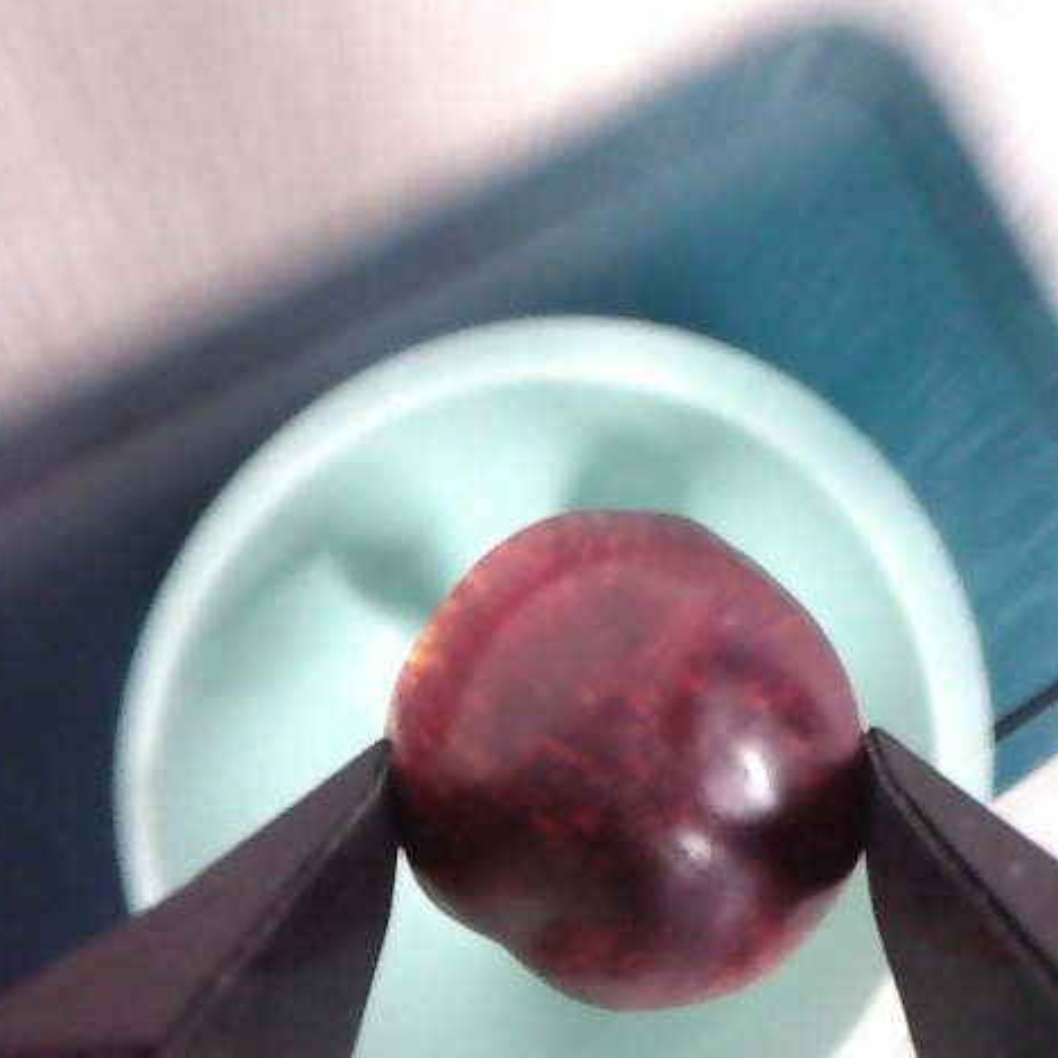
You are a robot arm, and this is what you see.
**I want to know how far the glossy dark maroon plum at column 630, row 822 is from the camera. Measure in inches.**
4.0 in.

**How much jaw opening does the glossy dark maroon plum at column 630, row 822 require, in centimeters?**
5.4 cm.

